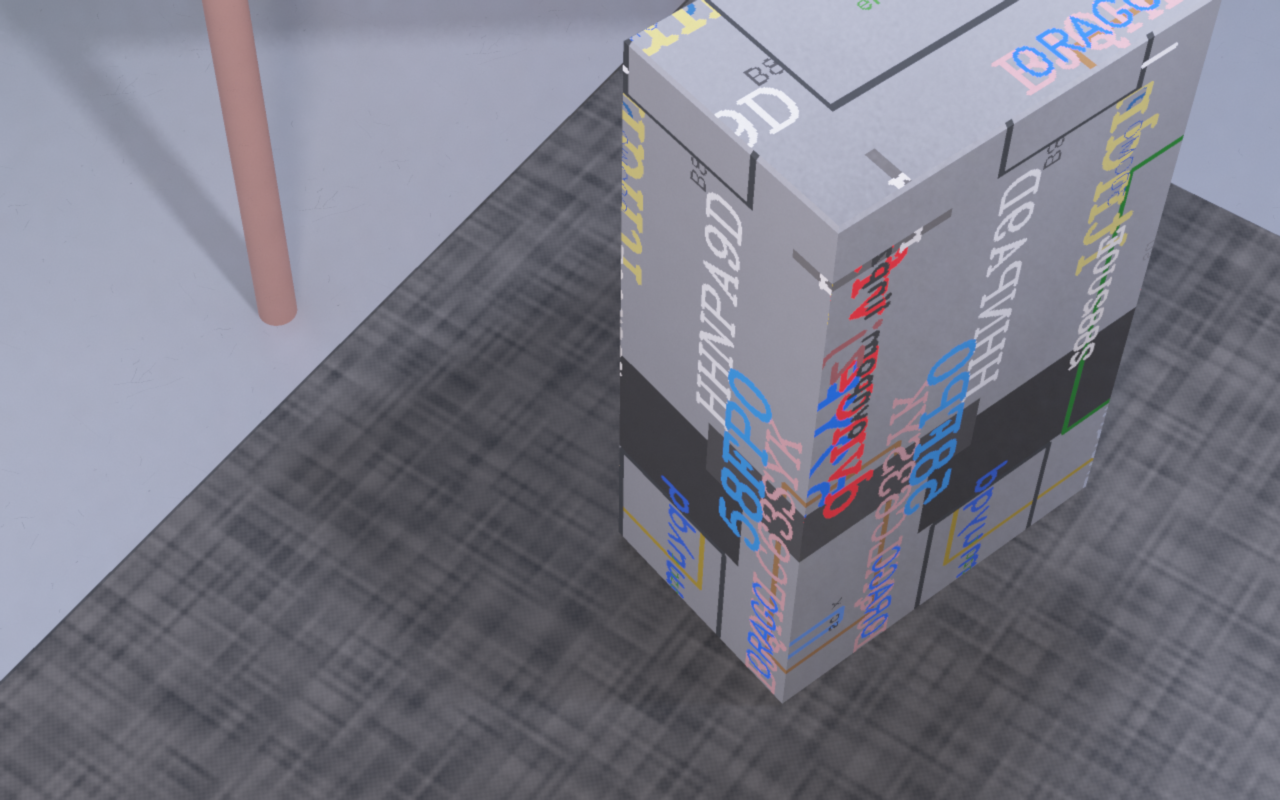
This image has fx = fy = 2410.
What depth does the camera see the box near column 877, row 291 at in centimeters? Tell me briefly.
Maybe 46.1 cm.
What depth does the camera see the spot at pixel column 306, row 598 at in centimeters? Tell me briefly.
Maybe 58.8 cm.
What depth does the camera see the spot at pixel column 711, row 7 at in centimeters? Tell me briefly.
Maybe 46.9 cm.
